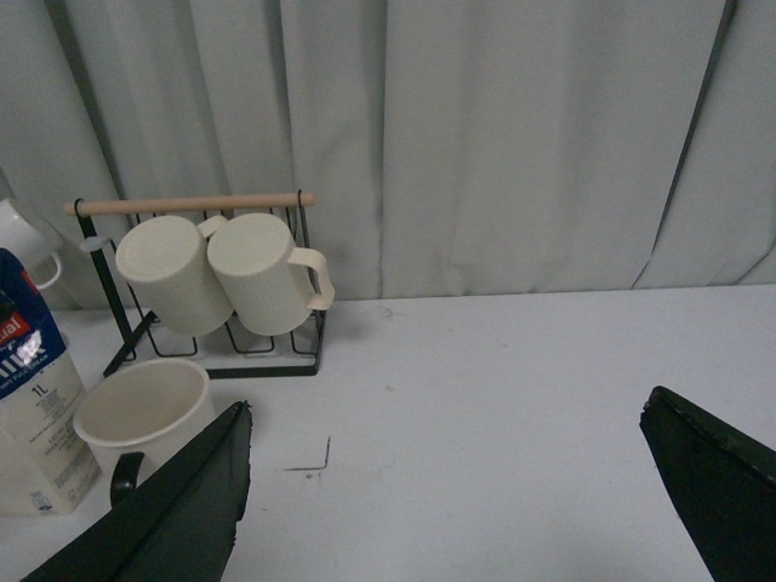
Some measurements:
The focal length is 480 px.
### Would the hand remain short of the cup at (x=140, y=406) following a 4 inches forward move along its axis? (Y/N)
Y

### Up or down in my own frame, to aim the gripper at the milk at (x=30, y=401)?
It's down in the gripper's frame.

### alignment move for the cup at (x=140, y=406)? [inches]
You'd go 8.6 inches left and 8.4 inches down.

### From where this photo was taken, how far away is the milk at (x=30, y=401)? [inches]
13.1 inches from the camera.

